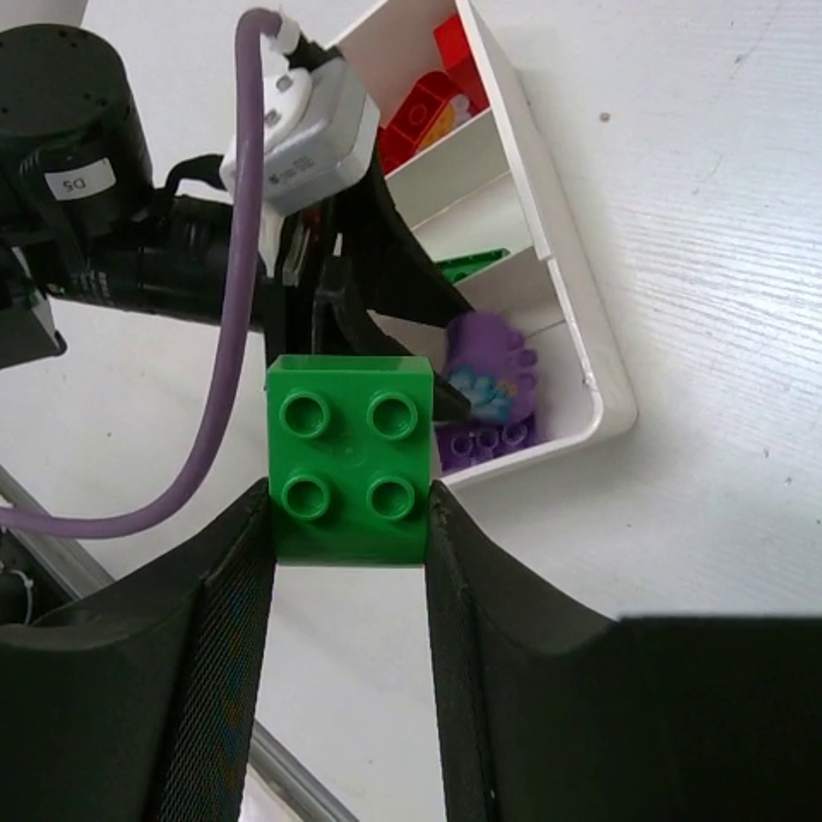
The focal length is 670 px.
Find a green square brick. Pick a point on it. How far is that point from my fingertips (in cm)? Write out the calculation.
Where the fingertips would meet: pixel (352, 495), depth ≈ 14.9 cm
Green square brick: pixel (348, 418), depth ≈ 12.6 cm
Ahead = object depth - fingertip depth = 12.6 - 14.9 = -2.3 cm
Right of the fingertips ≈ 0.0 cm
Down from the fingertips ≈ -1.7 cm
Distance = sqrt(ahead^2 + right^2 + down^2) = sqrt((-2.3)^2 + 0.0^2 + (-1.7)^2) = 2.9 cm
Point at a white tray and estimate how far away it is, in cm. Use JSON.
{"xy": [480, 189], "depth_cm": 43.3}
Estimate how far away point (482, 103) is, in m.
0.418
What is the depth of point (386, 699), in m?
0.448
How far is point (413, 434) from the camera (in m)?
0.126
